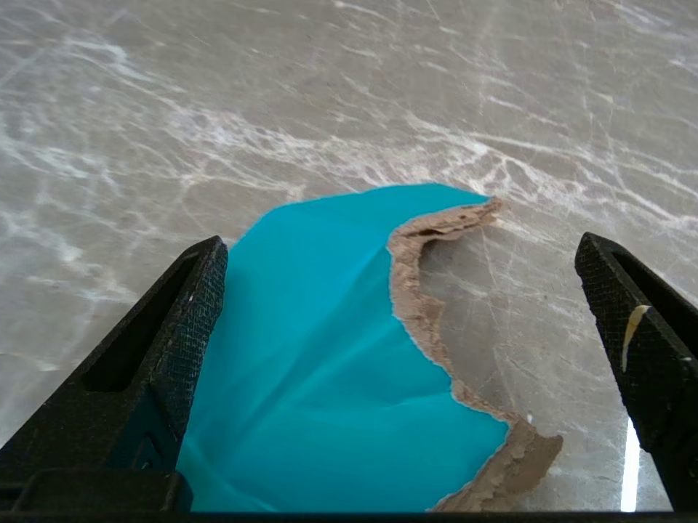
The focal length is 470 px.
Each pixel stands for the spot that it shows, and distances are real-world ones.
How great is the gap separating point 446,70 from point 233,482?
0.203m

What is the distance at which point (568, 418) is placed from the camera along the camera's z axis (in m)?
0.128

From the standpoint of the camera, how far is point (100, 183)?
16.7 cm

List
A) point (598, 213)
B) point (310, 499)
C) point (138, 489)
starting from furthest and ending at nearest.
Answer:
point (598, 213) > point (310, 499) > point (138, 489)

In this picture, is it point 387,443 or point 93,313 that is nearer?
point 387,443

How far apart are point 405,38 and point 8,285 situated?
206mm

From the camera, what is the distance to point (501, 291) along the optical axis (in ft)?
0.502

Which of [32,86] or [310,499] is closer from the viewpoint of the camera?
[310,499]

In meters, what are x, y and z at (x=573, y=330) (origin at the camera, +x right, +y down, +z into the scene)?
(0.071, 0.022, 0.145)

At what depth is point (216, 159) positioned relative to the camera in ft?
0.585

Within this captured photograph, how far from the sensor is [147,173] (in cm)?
17.2

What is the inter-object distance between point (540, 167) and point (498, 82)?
0.060m

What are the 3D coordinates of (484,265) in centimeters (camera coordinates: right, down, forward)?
(4.6, 0.1, 15.9)

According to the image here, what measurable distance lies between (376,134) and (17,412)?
0.151 metres

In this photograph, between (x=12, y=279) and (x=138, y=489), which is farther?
(x=12, y=279)

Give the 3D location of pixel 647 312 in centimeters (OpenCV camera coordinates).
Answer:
(5.6, 1.0, 8.6)

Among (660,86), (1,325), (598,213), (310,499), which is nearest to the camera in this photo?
(310,499)

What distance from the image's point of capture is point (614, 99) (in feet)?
0.732

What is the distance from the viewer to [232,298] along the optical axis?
0.400 feet

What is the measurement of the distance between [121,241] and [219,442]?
8.1cm

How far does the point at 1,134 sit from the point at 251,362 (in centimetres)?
14.6

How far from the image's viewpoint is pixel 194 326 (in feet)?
0.319

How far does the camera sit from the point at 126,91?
7.82 inches
